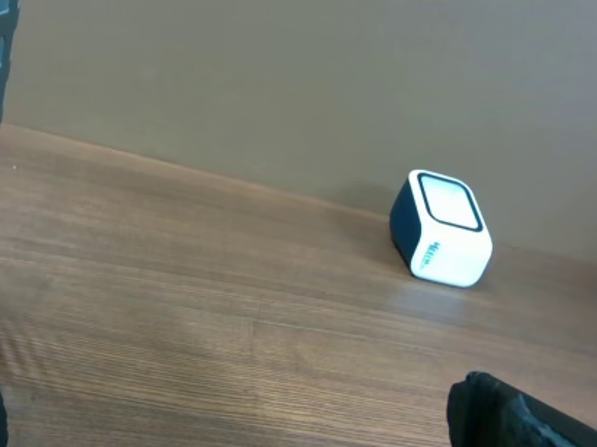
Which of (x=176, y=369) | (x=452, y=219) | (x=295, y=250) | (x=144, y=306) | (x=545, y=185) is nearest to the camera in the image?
(x=176, y=369)

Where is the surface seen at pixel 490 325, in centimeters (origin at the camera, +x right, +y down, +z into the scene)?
(19.7, 10.7, 51.9)

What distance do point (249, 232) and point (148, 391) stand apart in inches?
9.61

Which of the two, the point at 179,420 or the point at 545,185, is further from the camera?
the point at 545,185

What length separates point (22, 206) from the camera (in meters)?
0.406

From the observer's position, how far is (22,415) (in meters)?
0.242

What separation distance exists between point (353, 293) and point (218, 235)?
14.8 centimetres

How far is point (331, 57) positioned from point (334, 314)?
30.8cm

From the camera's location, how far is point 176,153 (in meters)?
0.596

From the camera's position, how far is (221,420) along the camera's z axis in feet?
0.959

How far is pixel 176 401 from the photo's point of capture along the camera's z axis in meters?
0.291

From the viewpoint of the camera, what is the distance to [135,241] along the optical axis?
423 mm

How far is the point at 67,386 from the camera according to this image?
269mm

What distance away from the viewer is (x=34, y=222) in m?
0.391

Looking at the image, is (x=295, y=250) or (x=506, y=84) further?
(x=506, y=84)

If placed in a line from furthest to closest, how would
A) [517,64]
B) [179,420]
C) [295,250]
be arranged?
[517,64] → [295,250] → [179,420]

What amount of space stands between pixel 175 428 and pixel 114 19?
442mm

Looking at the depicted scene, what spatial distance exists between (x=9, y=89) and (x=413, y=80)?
48.8 centimetres

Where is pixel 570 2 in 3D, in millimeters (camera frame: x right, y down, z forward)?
(303, -250, 579)

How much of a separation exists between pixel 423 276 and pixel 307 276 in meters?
0.152

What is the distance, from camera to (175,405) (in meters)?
0.288

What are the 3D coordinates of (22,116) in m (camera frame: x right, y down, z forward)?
(-0.340, -0.132, 0.540)

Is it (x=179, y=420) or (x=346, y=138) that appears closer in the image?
(x=179, y=420)
